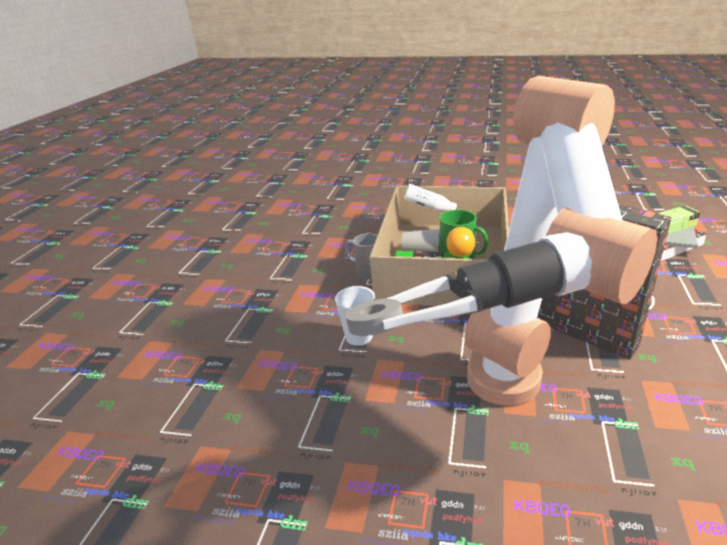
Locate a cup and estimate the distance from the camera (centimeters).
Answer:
(422, 241), 130.8 centimeters

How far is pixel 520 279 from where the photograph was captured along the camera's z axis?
2.032 ft

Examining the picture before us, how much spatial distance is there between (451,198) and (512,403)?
0.706 metres

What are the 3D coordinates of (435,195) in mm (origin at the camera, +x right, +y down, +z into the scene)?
(191, -203, 1378)

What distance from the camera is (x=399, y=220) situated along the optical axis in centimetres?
149.9

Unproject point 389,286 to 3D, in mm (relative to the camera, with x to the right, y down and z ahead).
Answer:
(58, 31, 1165)

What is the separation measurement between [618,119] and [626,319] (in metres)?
1.671

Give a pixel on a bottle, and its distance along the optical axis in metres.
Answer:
[428,199], 1.373 metres

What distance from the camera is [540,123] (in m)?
0.745

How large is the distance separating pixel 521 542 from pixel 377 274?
0.614 metres

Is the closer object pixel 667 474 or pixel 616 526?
pixel 616 526

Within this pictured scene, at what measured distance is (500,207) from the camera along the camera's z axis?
4.691ft

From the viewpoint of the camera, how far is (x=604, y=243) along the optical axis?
618 millimetres

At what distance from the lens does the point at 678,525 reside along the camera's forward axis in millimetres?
682

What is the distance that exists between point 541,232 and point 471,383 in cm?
30.3

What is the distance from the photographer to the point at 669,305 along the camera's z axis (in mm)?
1092

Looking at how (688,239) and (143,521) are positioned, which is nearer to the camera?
(143,521)

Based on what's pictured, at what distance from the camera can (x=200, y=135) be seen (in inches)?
95.81

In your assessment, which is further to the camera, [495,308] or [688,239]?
[688,239]

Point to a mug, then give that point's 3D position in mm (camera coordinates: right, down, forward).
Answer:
[361,253], at (-3, -44, 1252)
